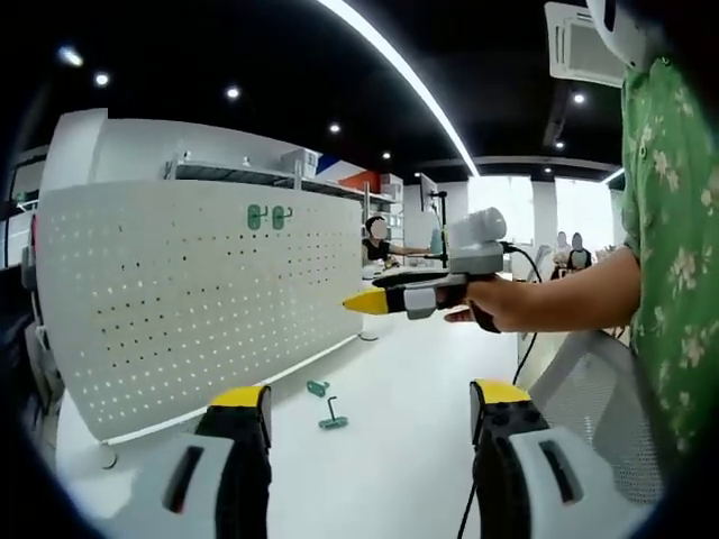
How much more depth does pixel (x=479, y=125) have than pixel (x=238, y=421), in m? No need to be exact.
3.0
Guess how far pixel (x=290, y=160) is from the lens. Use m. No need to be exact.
2.8
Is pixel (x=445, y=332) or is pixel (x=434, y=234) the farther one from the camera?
pixel (x=434, y=234)
